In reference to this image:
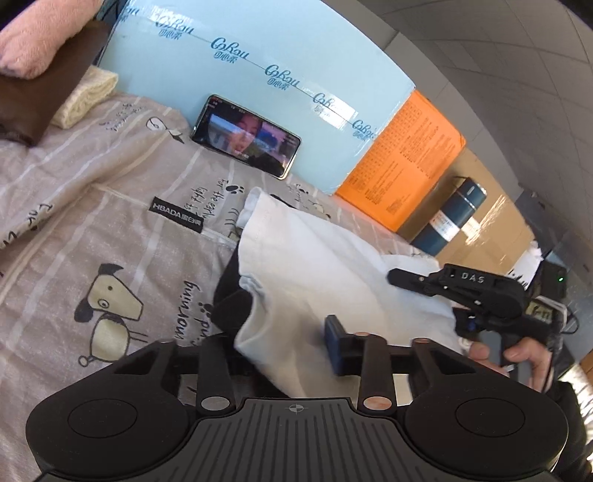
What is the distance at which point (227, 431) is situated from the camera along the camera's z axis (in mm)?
50

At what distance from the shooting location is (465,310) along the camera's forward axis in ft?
0.766

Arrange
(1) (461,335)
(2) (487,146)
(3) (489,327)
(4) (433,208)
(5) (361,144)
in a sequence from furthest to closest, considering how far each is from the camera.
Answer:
(2) (487,146) > (4) (433,208) > (5) (361,144) > (1) (461,335) > (3) (489,327)

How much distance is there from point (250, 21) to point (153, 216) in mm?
296

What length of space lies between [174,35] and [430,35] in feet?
12.357

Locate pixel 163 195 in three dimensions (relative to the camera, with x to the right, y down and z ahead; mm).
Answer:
(-108, -49, 202)

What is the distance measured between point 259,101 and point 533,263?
91.5 cm

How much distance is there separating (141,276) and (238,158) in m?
0.279

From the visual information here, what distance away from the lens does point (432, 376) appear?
0.069 m

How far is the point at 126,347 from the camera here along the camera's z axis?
10.4 cm

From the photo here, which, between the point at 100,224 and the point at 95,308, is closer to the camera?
the point at 95,308

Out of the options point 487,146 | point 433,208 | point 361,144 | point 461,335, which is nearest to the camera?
point 461,335

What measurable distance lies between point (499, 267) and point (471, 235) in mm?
170

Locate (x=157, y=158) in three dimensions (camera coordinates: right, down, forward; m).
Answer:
(-0.136, -0.094, 0.233)

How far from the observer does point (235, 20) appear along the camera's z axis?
0.846 feet

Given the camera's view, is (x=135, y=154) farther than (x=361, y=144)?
No

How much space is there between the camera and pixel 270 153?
0.394 metres

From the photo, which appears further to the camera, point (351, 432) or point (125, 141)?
point (125, 141)

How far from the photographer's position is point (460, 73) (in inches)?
108.72

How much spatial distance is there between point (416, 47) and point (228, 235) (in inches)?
178.10

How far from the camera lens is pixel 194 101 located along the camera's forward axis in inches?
12.57

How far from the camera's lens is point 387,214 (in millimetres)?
588

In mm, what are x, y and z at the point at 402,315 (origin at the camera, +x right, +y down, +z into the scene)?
(89, 51, 218)
